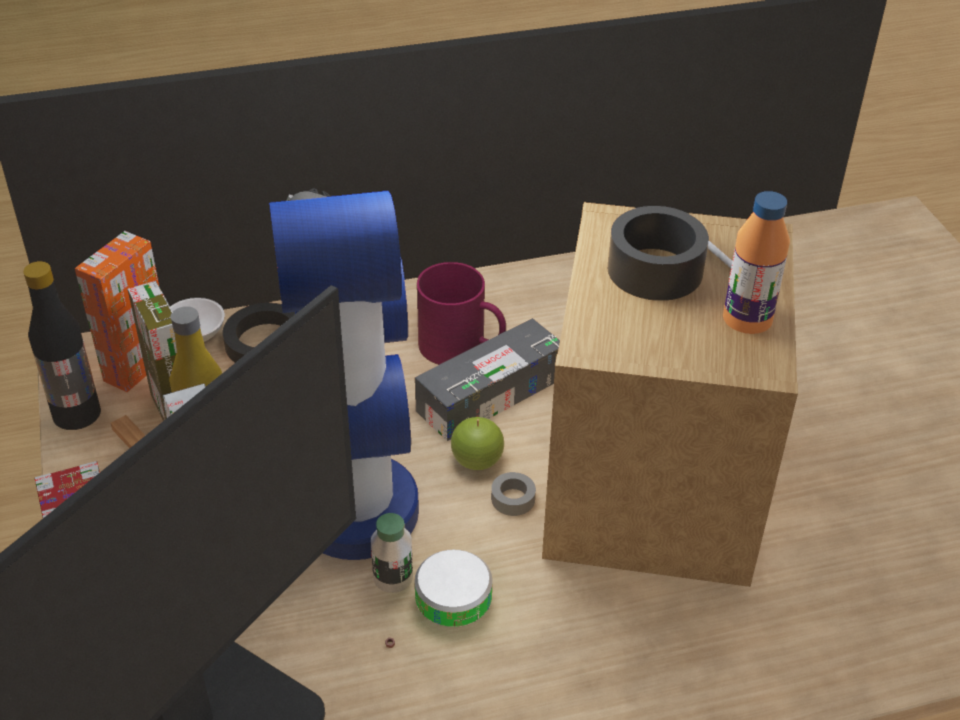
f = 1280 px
What's the 3D distance the bottle near (391, 554) to the can near (453, 588)? Answer in cm.
about 8 centimetres
What is the distance between the camera and the block near (127, 431)? Answer in cm.
about 159 centimetres
Depth estimate for the box near (487, 377), please. Answer in cm.
about 159 centimetres
Say which is nearer to the lens: point (22, 353) or the bottle near (391, 554).
the bottle near (391, 554)
What's the depth of point (31, 558) in this frame? Answer in cm.
about 94 centimetres
